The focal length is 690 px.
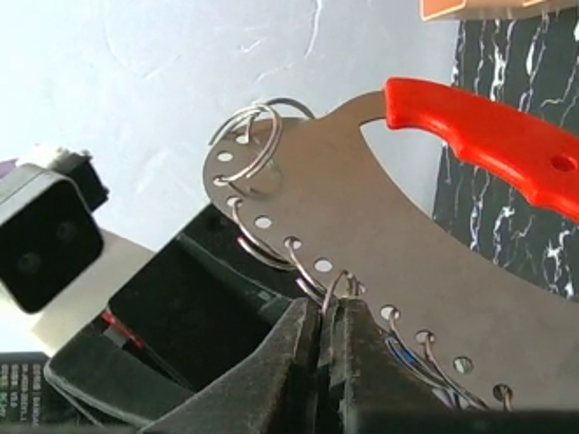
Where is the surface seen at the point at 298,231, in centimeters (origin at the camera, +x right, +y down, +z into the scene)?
(0.3, 0.4, 17.2)

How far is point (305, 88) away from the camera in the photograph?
728 millimetres

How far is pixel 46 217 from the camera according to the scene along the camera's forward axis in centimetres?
26.0

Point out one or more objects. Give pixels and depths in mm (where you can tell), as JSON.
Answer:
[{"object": "keyring", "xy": [301, 270]}, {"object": "red grip", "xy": [572, 181], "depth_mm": 180}]

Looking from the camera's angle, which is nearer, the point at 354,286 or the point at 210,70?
the point at 354,286

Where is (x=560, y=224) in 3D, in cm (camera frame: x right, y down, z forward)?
(21.3, 0.6, 52.2)

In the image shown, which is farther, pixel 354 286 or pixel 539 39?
pixel 539 39

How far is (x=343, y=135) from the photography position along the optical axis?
0.190m

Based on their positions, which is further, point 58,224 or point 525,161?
point 58,224

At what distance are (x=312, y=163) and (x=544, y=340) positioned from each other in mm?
75

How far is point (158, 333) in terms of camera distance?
25.9cm

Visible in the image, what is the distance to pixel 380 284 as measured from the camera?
0.549 feet

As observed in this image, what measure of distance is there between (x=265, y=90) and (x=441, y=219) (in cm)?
24.4

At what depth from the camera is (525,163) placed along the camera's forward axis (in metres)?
0.185

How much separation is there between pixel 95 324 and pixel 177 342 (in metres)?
0.029

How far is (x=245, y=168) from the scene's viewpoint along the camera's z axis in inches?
7.19

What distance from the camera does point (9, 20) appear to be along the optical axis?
2.126ft

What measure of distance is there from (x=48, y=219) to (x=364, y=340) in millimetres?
182
